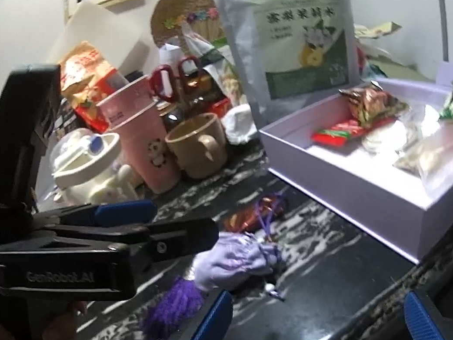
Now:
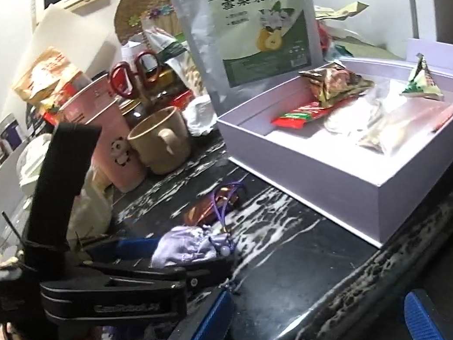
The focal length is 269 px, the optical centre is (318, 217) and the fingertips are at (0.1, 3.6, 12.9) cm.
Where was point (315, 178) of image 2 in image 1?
[356, 195]
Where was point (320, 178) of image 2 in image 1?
[362, 196]
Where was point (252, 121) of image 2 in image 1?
[294, 135]
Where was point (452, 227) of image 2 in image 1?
out of view
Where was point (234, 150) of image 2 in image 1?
[275, 162]
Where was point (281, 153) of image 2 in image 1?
[324, 169]
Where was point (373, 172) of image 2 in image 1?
[414, 194]
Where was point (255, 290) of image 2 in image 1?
[300, 297]
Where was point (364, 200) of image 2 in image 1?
[405, 220]
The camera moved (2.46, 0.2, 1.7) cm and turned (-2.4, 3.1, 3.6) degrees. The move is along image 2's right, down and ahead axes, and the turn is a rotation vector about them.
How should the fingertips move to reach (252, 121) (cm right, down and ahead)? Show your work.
Match in image 1: (294, 135)
Lens distortion: too large to triangulate
Estimated depth ≈ 30.8 cm
Right of the camera ≈ -8.1 cm
Down from the camera ≈ -11.9 cm
From the fingertips = (right, down, depth) - fingertips = (-8.1, -11.9, 30.8) - (0.1, 3.6, 12.9) = (-8.2, -15.5, 17.9) cm
If I closed now, would that point be between the fingertips? no
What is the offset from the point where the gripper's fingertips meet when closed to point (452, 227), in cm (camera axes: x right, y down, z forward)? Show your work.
Match in image 1: out of view, so can't triangulate
Estimated depth ≈ 24.1 cm
Right of the camera ≈ 13.1 cm
Down from the camera ≈ 1.0 cm
From the fingertips = (right, down, depth) - fingertips = (13.1, 1.0, 24.1) - (0.1, 3.6, 12.9) = (13.0, -2.6, 11.2) cm
If I closed now, would that point be between the fingertips? no
